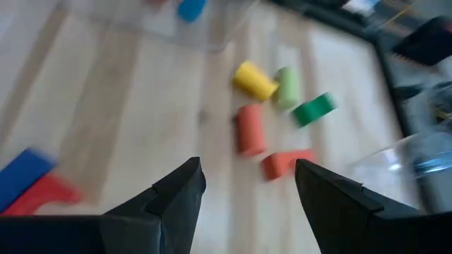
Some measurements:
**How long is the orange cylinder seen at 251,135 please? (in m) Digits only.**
0.067

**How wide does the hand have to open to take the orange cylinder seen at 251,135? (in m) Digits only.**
0.032

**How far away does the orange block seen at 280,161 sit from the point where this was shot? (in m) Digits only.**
0.282

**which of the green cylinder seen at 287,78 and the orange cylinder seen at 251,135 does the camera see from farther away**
green cylinder

